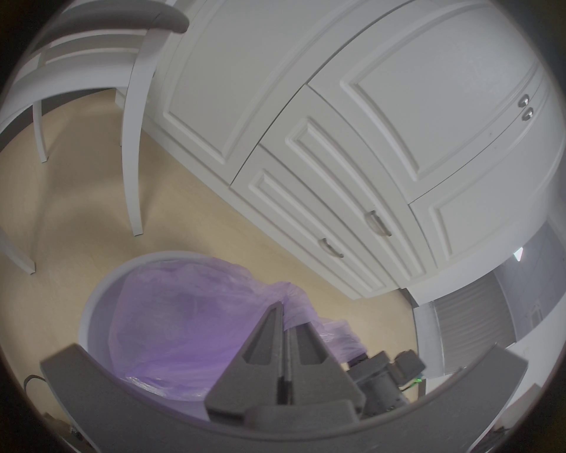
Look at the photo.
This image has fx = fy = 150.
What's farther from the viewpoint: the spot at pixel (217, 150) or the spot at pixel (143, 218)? spot at pixel (217, 150)
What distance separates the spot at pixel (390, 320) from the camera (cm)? 93.3
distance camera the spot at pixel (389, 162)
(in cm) 30.2
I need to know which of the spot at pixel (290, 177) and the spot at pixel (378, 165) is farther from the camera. spot at pixel (290, 177)
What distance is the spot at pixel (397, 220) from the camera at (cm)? 37.9
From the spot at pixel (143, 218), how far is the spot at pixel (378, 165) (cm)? 61.8
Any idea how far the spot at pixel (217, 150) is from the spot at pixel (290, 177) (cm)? 23.6
